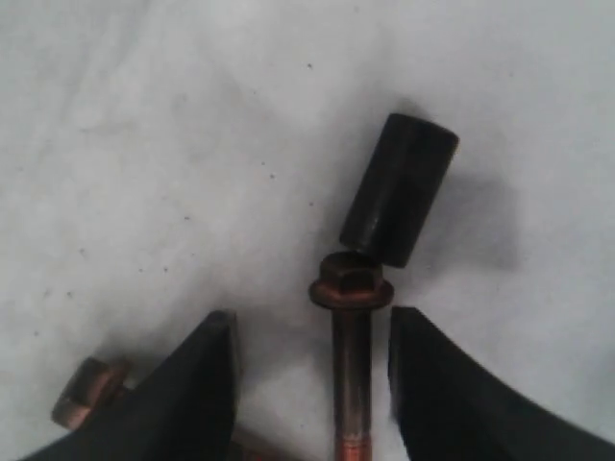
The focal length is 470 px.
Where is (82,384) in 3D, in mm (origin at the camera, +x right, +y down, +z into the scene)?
(-52, 40, 110)

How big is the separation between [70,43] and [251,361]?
0.090m

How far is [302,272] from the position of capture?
4.98 inches

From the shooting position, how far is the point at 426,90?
0.403 ft

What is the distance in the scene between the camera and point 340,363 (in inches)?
4.58

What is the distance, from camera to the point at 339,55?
119 mm

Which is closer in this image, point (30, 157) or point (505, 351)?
point (30, 157)

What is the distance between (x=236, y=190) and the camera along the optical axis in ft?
0.395

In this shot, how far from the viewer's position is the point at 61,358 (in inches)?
4.74

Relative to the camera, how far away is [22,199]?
113 mm

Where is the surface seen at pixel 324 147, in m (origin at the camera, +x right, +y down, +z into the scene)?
(0.004, -0.016, 0.122)

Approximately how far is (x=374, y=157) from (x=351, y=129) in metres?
0.012

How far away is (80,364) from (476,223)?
0.363 feet

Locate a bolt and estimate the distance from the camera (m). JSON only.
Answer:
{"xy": [353, 365], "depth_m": 0.115}

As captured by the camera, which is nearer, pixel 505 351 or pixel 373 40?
pixel 373 40

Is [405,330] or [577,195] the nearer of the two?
[405,330]

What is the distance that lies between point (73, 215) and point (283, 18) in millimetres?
70

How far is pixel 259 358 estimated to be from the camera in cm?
12.9
